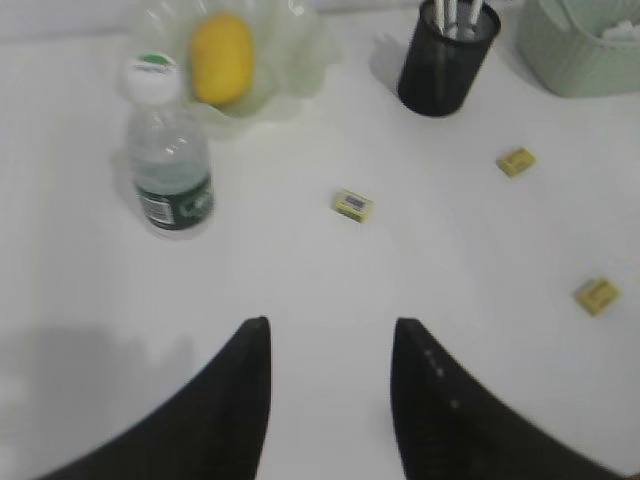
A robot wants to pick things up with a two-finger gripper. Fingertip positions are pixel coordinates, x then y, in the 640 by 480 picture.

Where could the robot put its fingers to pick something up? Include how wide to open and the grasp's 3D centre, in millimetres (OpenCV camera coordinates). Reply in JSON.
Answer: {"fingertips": [[118, 120], [203, 105]], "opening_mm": 55, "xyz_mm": [-106, -73, 330]}

